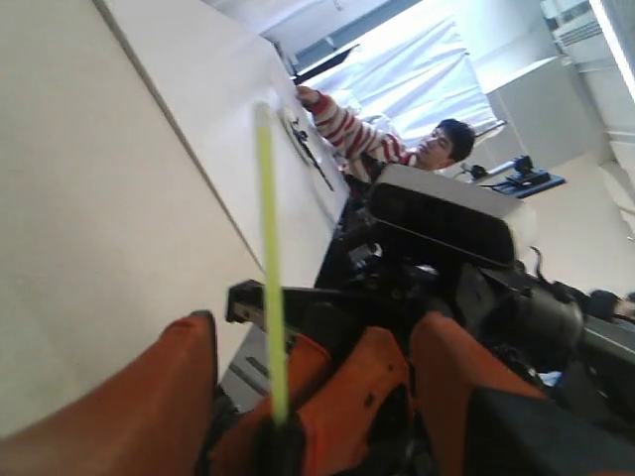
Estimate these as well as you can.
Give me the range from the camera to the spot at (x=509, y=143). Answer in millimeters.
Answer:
It's 5009 millimeters away.
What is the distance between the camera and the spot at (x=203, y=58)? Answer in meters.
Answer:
About 1.069 meters.
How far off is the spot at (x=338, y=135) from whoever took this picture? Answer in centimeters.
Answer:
Close to 204.1 centimeters.
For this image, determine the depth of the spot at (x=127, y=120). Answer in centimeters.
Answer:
Depth: 62.3 centimeters.
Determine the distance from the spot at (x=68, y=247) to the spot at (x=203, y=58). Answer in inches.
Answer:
It's about 29.5 inches.
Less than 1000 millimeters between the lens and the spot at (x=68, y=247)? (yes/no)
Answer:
Yes
